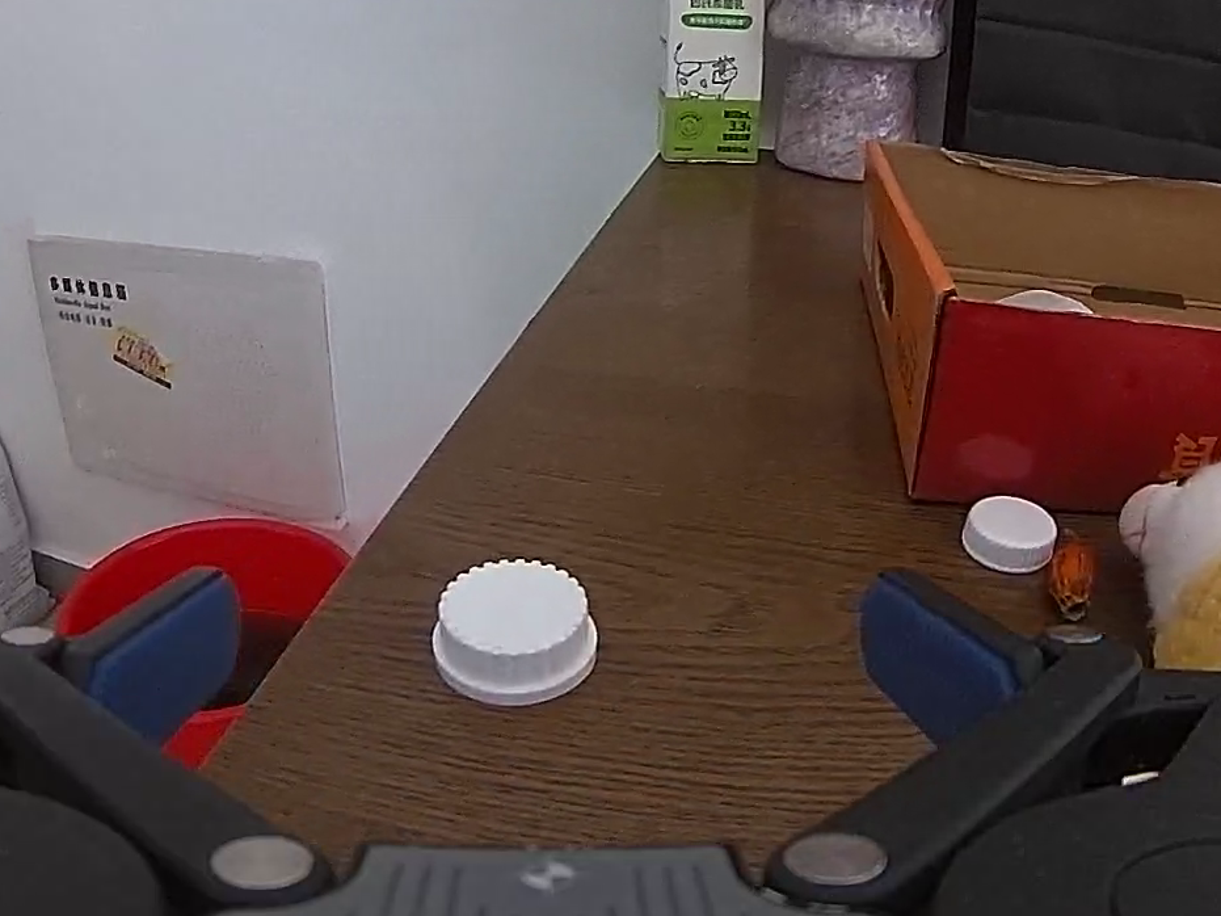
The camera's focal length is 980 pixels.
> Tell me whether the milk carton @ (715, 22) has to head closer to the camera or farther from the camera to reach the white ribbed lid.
closer
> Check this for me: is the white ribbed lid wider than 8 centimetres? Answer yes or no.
no
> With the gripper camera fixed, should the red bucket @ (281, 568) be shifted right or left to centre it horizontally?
right
